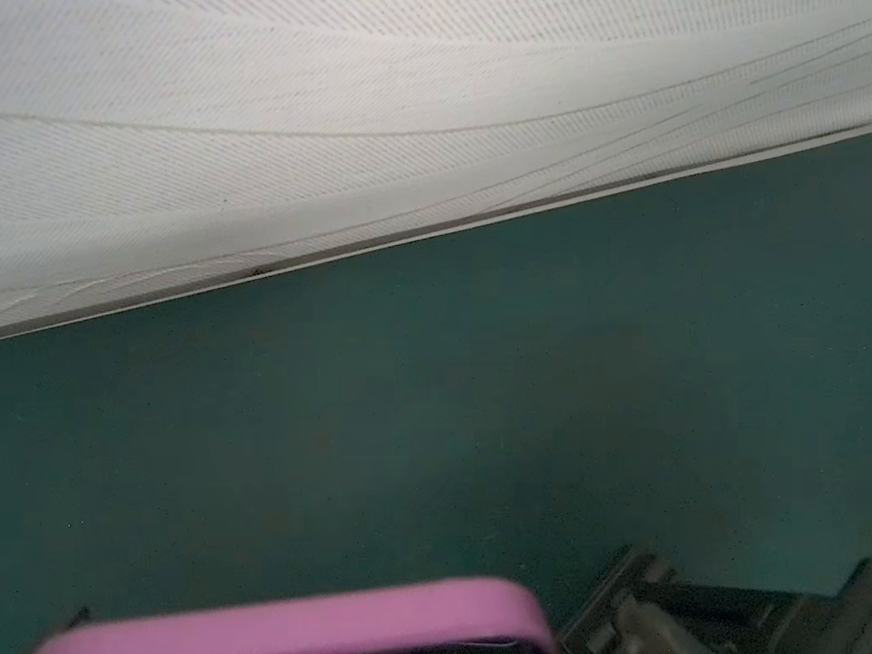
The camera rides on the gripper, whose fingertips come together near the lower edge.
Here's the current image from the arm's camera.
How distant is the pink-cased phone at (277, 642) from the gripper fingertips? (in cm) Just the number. 3.0
